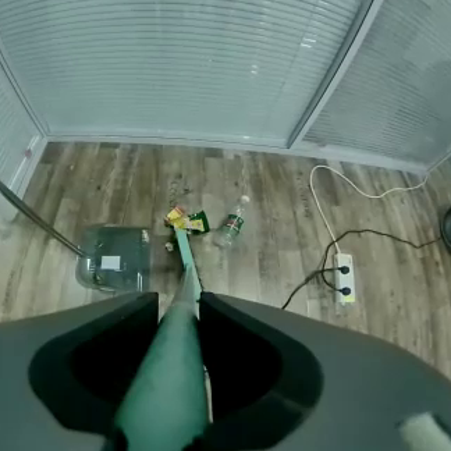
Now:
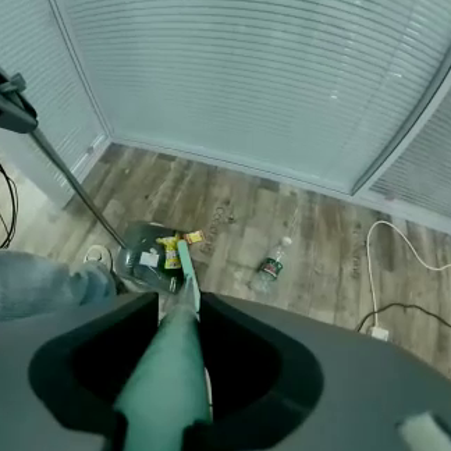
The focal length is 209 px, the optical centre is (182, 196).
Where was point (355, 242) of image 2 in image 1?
[300, 187]
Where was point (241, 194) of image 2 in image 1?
[190, 165]
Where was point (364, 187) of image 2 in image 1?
[297, 139]
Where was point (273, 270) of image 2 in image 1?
[235, 225]
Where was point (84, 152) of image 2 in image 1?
[22, 156]
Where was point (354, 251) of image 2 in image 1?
[301, 195]
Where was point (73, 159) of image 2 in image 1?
[11, 167]
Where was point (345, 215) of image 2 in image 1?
[287, 166]
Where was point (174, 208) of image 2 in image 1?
[130, 192]
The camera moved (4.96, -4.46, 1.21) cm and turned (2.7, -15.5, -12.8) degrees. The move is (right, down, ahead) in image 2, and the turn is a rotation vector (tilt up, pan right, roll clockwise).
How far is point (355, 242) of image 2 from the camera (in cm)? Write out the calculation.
In image 1: (300, 187)
Lens distortion: too large to triangulate
Depth: about 70.5 cm
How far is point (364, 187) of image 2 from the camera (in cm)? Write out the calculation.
In image 1: (297, 139)
Lens distortion: too large to triangulate
Depth: about 69.9 cm
